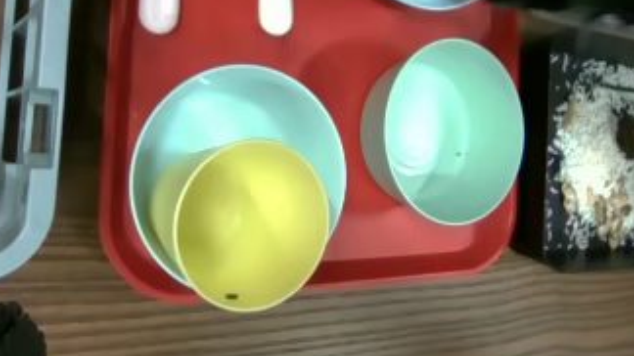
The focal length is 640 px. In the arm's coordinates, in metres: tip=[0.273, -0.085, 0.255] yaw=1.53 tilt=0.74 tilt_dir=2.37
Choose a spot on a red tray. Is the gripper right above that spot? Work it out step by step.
Red tray: at (355, 34)
Spot straight below the gripper: (67, 205)
Gap right in the image ≈ 0.173 m
Gap up in the image ≈ 0.107 m
Image right, in the arm's axes = (cos(yaw), sin(yaw)) = (cos(1.53), sin(1.53)) = (0.041, 0.999)
Image up, in the arm's axes = (-sin(yaw), cos(yaw)) = (-0.999, 0.041)
Move = gap right × image right + gap up × image up = 0.173 × (0.041, 0.999) + 0.107 × (-0.999, 0.041) = (-0.100, 0.177) m
Target = tip + move = (0.273, -0.085) + (-0.100, 0.177) = (0.173, 0.092) m
Length of the move = √((-0.100)² + 0.177²) = 0.203 m
Lined up (within 0.02 m)? 0.203 ≥ 0.02, so no
